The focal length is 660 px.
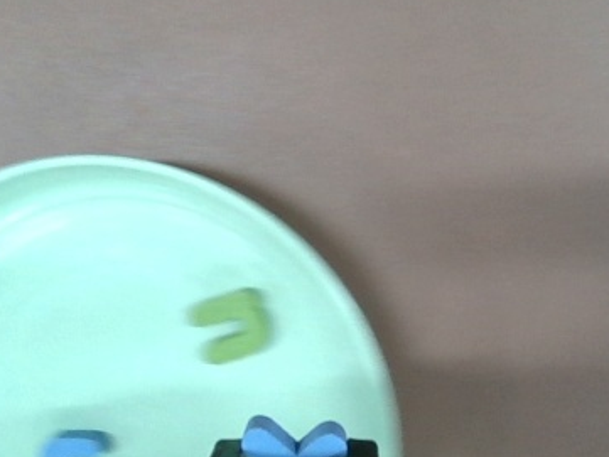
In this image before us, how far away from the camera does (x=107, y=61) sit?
240mm

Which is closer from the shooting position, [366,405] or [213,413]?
[366,405]

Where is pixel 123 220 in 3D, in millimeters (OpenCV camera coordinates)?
(-65, -3, 239)

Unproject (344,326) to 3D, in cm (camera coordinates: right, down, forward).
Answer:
(1.4, 3.3, 22.2)

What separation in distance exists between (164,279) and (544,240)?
5.35 inches

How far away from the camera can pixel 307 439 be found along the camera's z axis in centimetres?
14.8

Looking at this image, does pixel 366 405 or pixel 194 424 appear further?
pixel 194 424

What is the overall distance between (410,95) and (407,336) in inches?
3.35

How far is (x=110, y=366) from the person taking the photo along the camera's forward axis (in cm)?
24.7

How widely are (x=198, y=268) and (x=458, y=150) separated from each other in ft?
0.331

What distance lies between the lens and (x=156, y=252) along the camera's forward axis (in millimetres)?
239

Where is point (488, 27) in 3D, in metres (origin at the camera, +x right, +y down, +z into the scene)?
(0.062, -0.068, 0.220)

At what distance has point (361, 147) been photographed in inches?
9.04

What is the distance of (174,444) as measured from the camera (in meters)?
0.246

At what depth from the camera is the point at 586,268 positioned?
0.223 m

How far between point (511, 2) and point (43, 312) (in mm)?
201

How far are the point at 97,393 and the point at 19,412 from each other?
1.31 inches

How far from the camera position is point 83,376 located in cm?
24.9

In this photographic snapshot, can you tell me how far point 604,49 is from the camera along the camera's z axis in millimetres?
216

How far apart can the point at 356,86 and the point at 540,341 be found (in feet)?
0.363
